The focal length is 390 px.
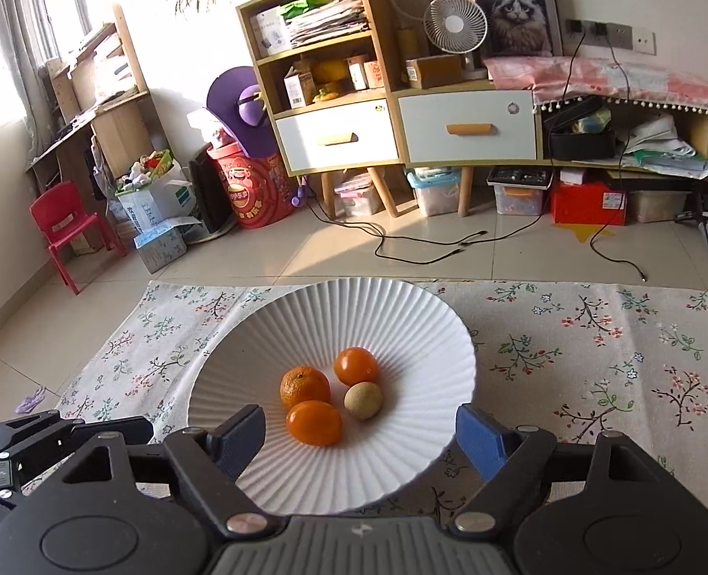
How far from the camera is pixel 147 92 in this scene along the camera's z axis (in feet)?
4.67

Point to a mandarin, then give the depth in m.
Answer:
(304, 387), 0.260 m

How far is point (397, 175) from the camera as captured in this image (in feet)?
3.89

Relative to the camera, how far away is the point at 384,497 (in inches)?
6.83

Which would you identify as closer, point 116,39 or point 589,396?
point 589,396

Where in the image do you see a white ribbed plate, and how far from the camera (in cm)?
(415, 325), 28.8 cm

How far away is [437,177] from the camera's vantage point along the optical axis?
3.589ft

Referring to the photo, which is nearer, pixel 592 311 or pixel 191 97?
pixel 592 311

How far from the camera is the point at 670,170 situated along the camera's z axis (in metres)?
0.71

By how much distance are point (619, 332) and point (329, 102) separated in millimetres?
984

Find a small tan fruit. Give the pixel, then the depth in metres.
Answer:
(363, 401), 0.250 metres

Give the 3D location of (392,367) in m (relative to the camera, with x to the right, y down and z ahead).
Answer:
(0.029, 0.058, 0.279)

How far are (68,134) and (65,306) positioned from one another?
2.636 ft

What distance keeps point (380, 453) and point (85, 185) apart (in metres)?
2.13

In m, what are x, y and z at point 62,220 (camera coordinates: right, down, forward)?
(-1.500, -0.382, 1.557)

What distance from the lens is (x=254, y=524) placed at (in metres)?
0.05

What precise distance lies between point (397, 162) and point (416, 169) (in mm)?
87

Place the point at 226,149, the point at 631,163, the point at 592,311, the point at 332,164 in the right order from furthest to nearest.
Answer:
the point at 226,149 > the point at 332,164 > the point at 631,163 > the point at 592,311

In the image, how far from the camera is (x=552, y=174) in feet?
3.06

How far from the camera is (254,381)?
29.1cm
